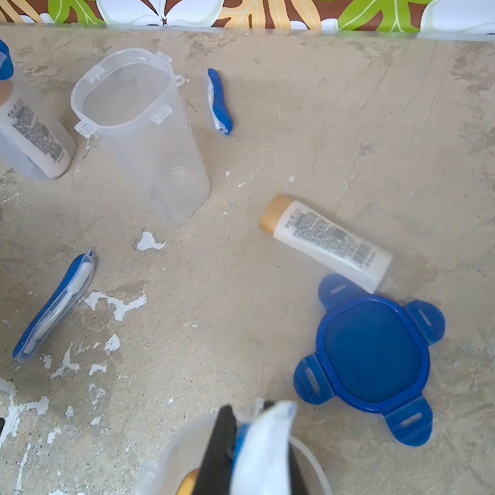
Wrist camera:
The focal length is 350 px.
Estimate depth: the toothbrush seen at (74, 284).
13.2 inches
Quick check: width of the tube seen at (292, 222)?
1.3 inches
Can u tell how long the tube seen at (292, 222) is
4.6 inches
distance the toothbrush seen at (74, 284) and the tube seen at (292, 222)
8.6 inches
